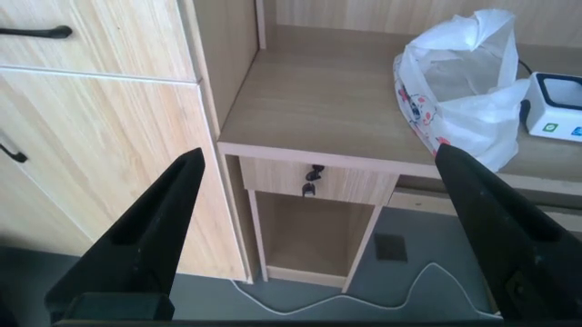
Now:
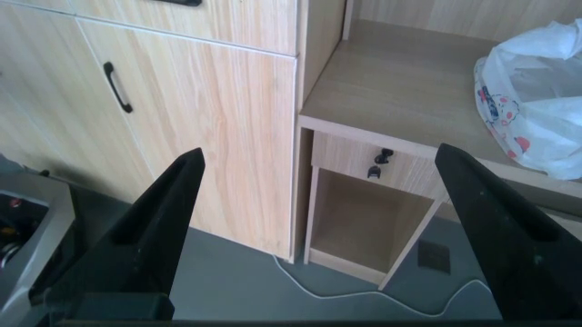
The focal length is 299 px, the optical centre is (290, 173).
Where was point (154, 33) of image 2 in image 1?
[24, 71]
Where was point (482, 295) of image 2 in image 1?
[440, 277]
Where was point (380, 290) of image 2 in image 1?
[344, 292]
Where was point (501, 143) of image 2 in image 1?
[426, 143]
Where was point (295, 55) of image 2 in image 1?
[196, 81]
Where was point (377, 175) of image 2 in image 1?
[312, 192]
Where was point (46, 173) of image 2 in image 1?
out of view
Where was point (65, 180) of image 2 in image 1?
out of view
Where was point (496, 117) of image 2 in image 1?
[418, 116]
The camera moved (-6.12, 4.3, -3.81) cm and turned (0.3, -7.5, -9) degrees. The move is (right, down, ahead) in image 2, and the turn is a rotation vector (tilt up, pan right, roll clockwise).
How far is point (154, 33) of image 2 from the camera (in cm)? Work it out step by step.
In image 1: (24, 71)
Lens distortion: small
Without the rotation = (24, 71) rotated by (-0.3, 7.5, 9) degrees = (104, 49)
Parallax in x = 104 - 154 = -50 px
Pixels from centre = 104 - 290 = -186 px
Depth = (focal length * move right - pixels from centre * move ahead) / parallax = (299 * (-6.12) - (-186) * (-3.81)) / (-50) = (-1829.88 - 708.66) / (-50) = -2538.54 / (-50) = 50.8 cm
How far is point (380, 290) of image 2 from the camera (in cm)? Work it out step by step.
In image 1: (344, 292)
Lens distortion: small
Without the rotation = (344, 292) rotated by (-0.3, 7.5, 9) degrees = (365, 308)
Parallax in y = 308 - 290 = 18 px
Pixels from centre = 308 - 173 = 135 px
Depth = (focal length * move down - pixels from centre * move ahead) / parallax = (299 * 4.3 - 135 * (-3.81)) / 18 = (1285.7 - (-514.35)) / 18 = 1800.05 / 18 = 100.0 cm
